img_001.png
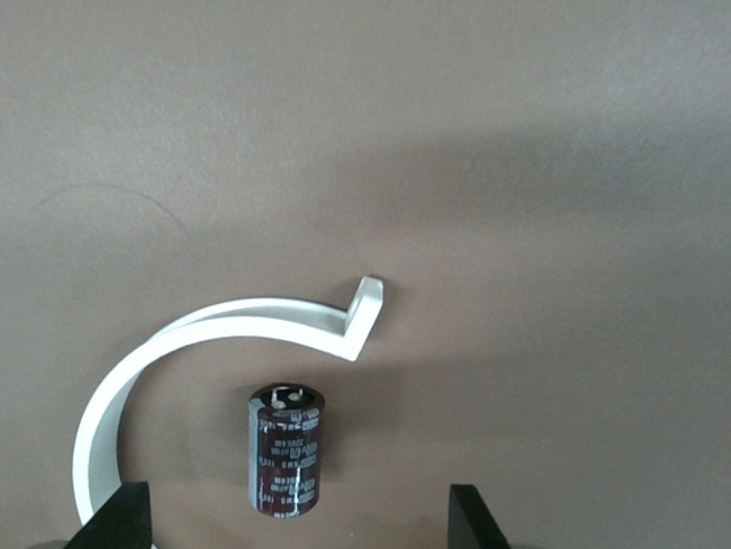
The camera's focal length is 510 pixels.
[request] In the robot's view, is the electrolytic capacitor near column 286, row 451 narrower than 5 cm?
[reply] Yes
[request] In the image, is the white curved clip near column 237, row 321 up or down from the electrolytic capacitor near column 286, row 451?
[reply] up
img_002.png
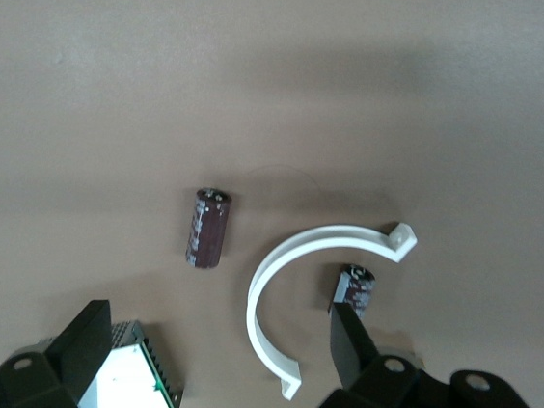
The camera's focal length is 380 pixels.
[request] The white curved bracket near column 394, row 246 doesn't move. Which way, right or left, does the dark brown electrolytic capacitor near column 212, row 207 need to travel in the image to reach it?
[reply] right
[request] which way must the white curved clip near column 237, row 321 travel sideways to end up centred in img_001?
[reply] right
